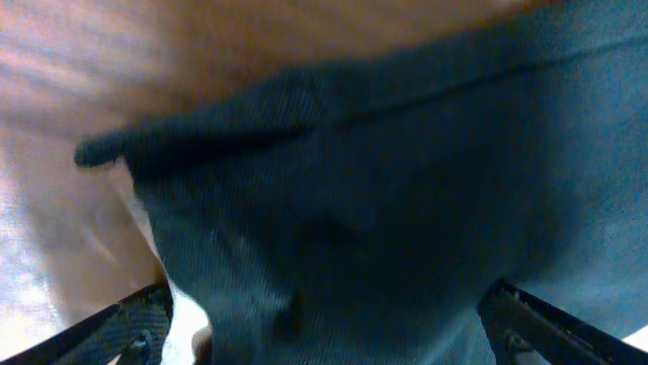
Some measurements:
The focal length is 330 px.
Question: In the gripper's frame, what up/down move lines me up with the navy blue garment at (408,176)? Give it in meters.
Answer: 0.030 up

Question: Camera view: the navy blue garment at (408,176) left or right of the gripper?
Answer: right

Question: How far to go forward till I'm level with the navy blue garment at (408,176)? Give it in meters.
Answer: 0.020

